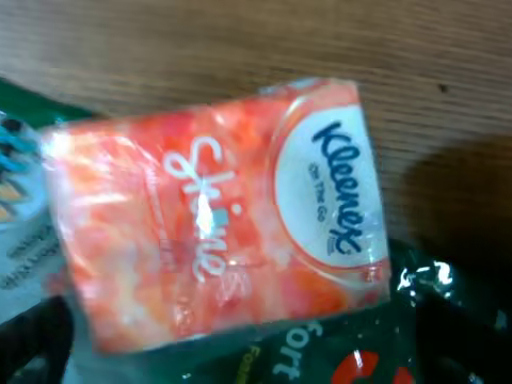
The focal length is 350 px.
Work out how far left or right the tissue pack located at (213, 213) is from the claw.
left: 7 millimetres
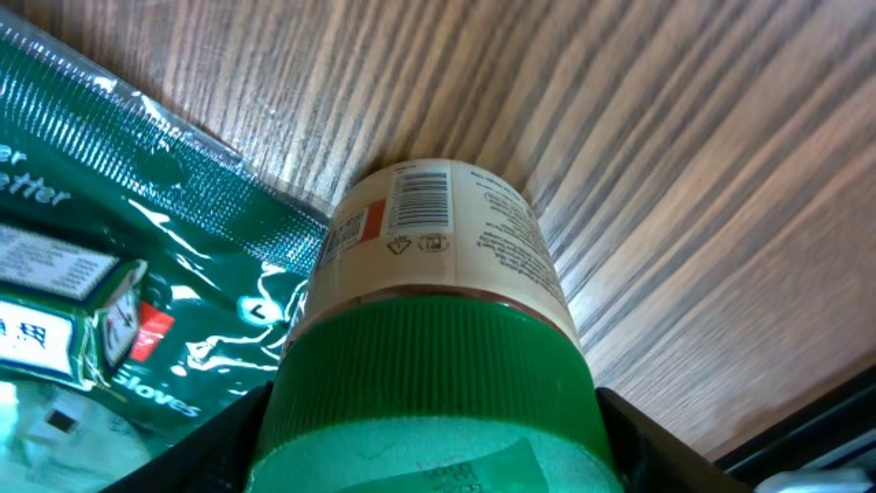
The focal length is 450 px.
Work out how far left or right the barcode located at (420, 199) is from the claw.
left: 3 millimetres
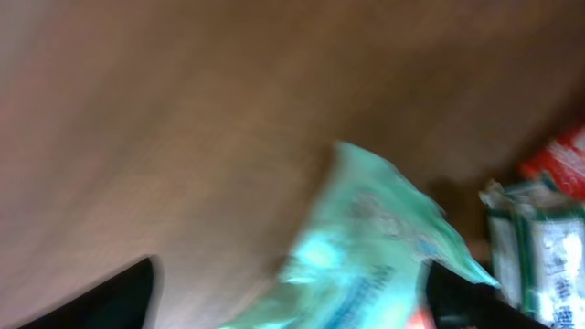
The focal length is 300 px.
Work out how far left or right the blurred teal packet located at (375, 238) is from the claw.
A: right: 46 millimetres
B: left: 46 millimetres
A
